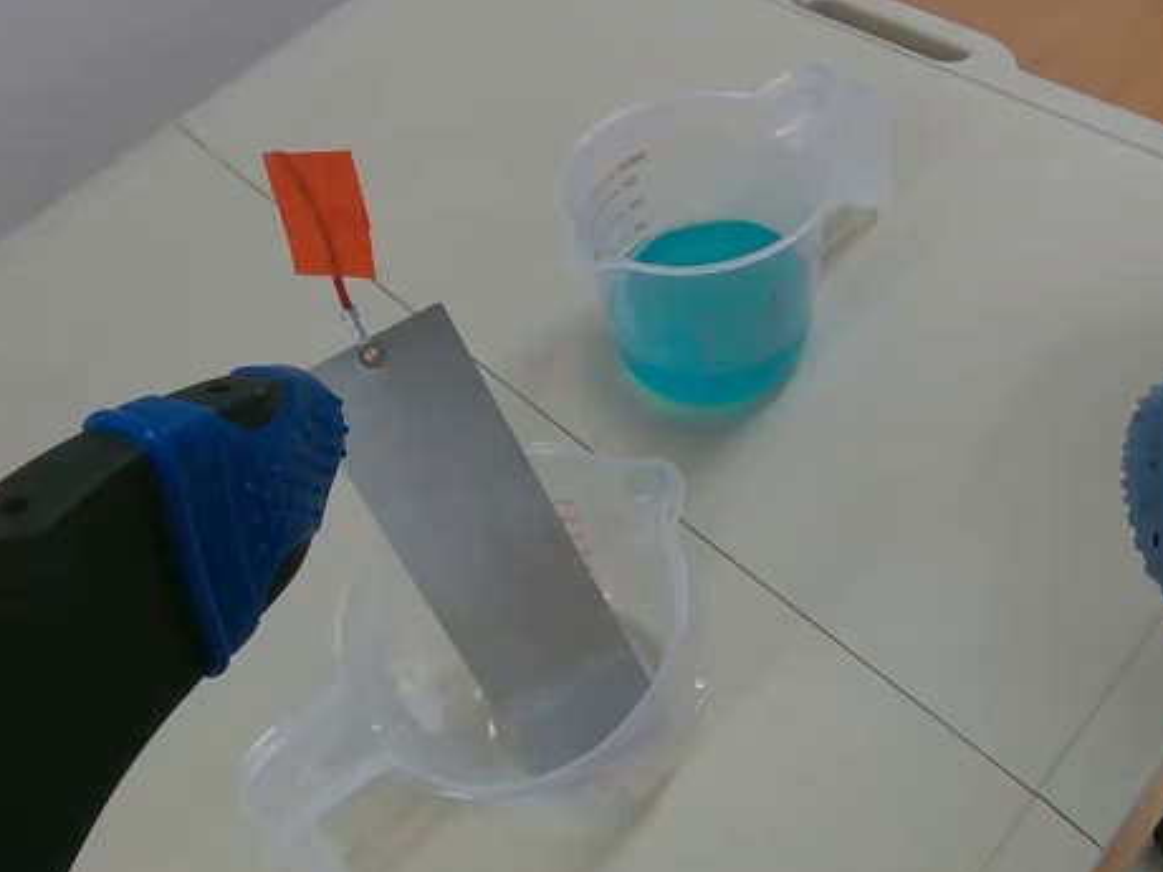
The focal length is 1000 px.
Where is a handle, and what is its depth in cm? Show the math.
Pixel: (317, 211)
Edge pixels: (291, 253), (369, 232)
Size in the image = √((369 − 291)² + (253 − 232)²) = 81 px
True size ≈ 2.0 cm
Depth = focal length × true size / size in the image = 1000 × 2.0 / 81 = 24.7 cm
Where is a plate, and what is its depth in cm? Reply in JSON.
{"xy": [486, 542], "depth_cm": 28.3}
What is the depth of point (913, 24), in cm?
50.7
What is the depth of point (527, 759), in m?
0.299
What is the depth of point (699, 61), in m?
0.506
